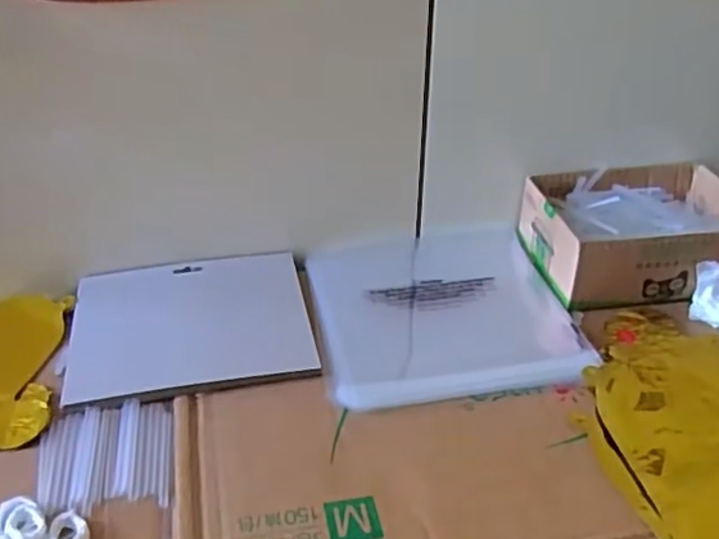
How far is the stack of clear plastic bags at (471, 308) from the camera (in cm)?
63.8
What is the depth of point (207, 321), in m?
0.606
